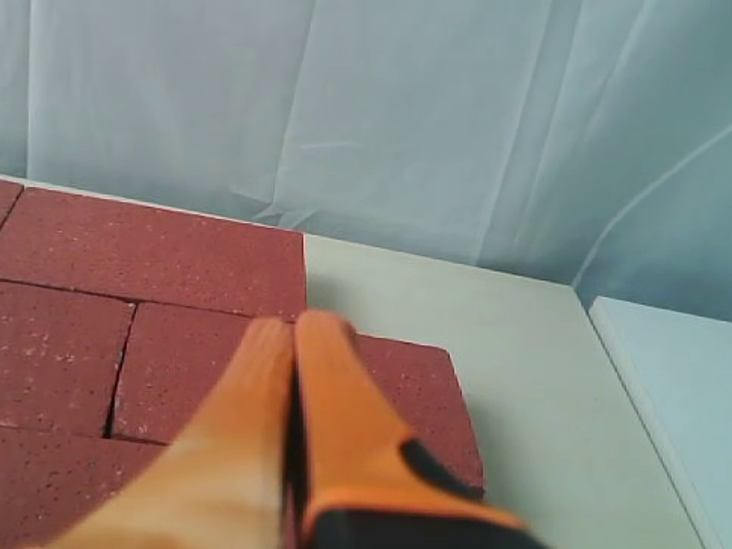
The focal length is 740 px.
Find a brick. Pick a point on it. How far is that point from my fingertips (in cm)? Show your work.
Where the fingertips would meet: at (298, 372), depth ≈ 12.0 cm
Brick: at (67, 242), depth ≈ 56.8 cm
Forward = object depth - fingertip depth = 56.8 - 12.0 = 44.8 cm
Right of the fingertips ≈ -17.8 cm
Down from the fingertips ≈ 1.9 cm
Distance = √(forward² + right² + down²) = √(44.8² + (-17.8)² + 1.9²) = 48.2 cm
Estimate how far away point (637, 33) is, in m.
0.632
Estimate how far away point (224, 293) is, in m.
0.558
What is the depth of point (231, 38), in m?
0.655
